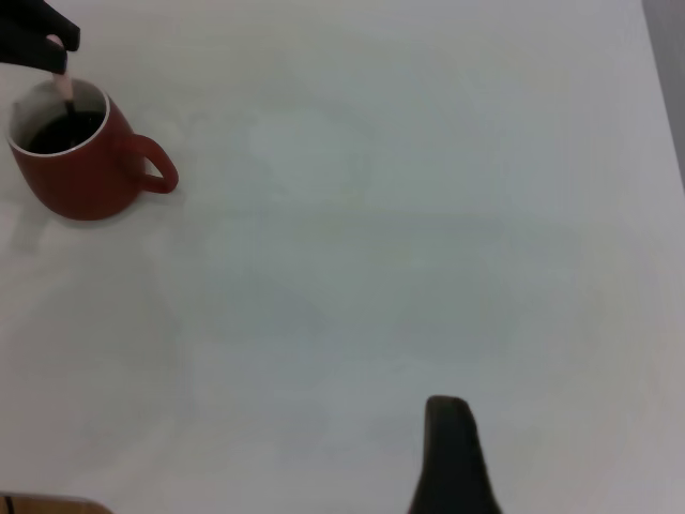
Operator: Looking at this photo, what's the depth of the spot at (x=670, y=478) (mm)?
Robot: 467
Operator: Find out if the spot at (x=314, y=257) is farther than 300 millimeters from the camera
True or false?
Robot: true
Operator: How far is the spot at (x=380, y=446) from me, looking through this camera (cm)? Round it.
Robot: 48
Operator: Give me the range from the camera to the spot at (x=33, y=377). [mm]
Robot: 502
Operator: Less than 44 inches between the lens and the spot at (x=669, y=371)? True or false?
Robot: true
